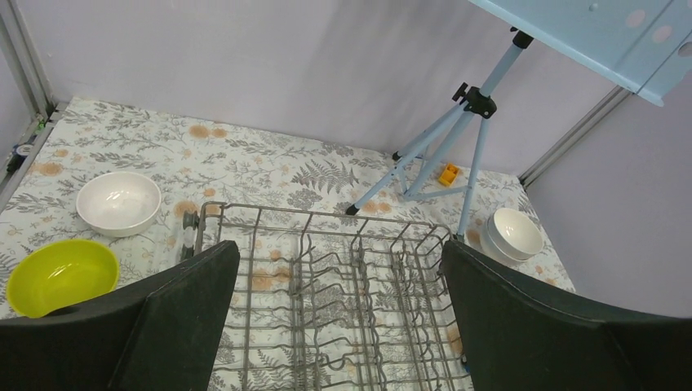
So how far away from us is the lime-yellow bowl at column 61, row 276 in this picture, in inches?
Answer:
18.6in
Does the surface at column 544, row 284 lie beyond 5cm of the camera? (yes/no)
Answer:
Yes
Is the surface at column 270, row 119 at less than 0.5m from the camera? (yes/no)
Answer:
No
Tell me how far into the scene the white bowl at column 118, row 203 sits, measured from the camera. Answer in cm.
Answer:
55.8cm
